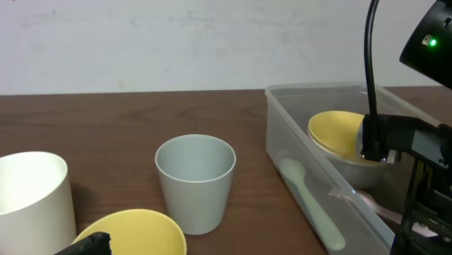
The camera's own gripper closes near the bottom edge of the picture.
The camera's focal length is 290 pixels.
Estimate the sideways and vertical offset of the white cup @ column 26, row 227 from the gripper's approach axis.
Left 169 millimetres; down 86 millimetres.

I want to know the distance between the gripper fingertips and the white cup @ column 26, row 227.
215 millimetres.

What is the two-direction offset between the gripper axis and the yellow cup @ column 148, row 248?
Left 77 millimetres; down 107 millimetres.

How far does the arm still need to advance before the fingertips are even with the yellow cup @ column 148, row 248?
101 millimetres.

